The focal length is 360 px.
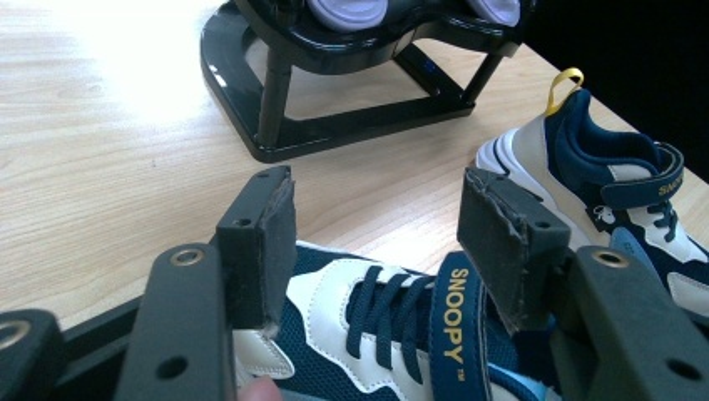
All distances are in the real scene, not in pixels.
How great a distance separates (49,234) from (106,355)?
18.8 cm

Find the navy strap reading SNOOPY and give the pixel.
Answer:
(455,321)

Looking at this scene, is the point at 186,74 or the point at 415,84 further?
the point at 415,84

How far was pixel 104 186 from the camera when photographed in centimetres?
23.0

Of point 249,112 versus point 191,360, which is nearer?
point 191,360

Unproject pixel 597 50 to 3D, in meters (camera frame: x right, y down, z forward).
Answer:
(0.472, -0.291, 0.698)

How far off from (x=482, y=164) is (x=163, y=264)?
318 mm

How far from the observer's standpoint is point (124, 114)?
0.27m

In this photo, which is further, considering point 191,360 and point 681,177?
point 681,177

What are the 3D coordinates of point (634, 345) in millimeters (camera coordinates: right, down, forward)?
(40, 21, 51)

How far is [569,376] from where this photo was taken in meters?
0.07

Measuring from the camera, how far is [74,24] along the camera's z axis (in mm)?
315

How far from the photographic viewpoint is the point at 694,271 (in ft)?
0.90

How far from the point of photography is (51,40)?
0.29m

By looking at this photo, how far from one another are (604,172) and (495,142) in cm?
9.5

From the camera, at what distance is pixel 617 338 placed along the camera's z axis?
53 millimetres

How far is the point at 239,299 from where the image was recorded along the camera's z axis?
0.08 metres

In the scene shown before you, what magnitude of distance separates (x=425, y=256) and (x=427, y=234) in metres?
0.02
